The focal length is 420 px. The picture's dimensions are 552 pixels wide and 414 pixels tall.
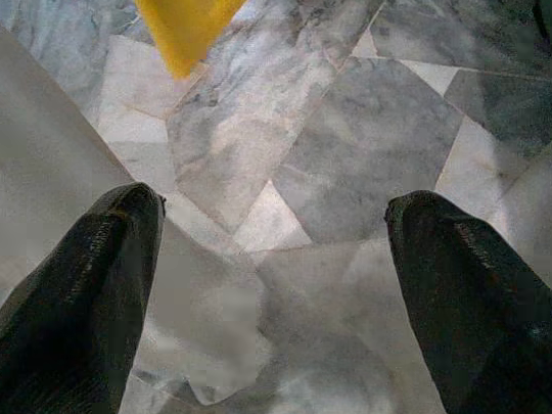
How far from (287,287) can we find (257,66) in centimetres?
56.6

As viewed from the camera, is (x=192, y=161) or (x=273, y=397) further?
(x=192, y=161)

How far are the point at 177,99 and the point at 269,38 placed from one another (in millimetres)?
298

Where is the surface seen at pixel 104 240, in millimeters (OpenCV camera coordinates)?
(-29, 6, 68)

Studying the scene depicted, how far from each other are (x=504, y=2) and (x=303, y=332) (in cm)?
98.2

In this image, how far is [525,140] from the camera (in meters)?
0.878

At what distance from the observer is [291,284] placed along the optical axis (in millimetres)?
752

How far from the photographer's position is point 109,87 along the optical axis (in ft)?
3.328

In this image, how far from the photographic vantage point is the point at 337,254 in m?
0.776

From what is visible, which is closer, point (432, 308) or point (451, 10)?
point (432, 308)

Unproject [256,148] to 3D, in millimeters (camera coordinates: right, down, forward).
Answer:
(-44, -127, 898)

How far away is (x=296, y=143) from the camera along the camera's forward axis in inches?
35.36

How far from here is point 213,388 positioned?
2.156 feet

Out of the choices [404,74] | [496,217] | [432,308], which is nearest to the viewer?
[432,308]

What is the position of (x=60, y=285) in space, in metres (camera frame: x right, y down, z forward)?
(-0.032, 0.012, 0.059)

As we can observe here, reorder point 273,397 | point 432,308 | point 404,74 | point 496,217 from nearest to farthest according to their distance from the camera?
1. point 432,308
2. point 273,397
3. point 496,217
4. point 404,74

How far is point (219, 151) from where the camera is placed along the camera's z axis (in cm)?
89.9

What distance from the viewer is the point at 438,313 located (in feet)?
0.256

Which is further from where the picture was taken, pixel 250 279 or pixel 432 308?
pixel 250 279

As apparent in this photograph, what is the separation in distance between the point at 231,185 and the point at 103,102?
413 mm

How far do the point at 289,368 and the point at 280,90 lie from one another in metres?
0.615

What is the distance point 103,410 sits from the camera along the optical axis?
6.7 cm
